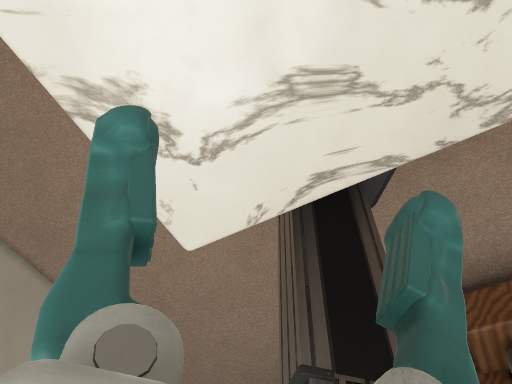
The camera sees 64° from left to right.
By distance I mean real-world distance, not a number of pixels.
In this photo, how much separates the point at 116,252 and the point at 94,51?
460mm

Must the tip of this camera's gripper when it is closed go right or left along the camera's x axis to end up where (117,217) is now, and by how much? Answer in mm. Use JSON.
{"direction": "left", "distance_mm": 35}

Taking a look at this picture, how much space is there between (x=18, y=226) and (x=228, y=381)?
1367 mm

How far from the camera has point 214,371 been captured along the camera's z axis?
2226mm

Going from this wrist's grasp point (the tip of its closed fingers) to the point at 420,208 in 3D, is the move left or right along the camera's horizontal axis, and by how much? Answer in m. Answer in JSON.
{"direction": "right", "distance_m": 0.039}

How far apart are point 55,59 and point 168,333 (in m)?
0.501

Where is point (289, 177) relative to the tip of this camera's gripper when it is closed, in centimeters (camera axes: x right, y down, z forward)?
(3.9, -1.6, 44.0)

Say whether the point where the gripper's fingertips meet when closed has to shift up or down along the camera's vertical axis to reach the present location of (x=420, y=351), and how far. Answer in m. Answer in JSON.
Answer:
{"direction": "down", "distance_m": 0.036}

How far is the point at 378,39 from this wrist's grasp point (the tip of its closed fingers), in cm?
39.2

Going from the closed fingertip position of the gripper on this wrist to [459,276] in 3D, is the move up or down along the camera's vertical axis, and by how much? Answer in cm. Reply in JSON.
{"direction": "down", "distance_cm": 2.5}

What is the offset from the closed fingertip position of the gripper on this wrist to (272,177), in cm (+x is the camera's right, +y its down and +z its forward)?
(1.5, -1.6, 44.1)

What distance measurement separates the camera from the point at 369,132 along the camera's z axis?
0.519 meters

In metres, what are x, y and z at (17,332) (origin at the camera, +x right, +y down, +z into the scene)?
(-0.948, 0.559, 1.628)

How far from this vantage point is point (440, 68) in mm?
470

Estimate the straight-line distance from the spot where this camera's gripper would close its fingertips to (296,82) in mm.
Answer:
386

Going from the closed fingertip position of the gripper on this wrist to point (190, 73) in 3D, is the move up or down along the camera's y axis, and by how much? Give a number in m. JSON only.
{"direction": "up", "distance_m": 0.136}

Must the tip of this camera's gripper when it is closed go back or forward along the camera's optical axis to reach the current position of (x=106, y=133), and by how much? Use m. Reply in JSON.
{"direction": "back", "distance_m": 0.023}

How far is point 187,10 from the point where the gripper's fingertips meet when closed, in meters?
0.383

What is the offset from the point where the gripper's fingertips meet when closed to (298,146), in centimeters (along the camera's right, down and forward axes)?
(4.8, -5.5, 41.2)

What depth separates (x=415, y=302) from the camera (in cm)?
9.3
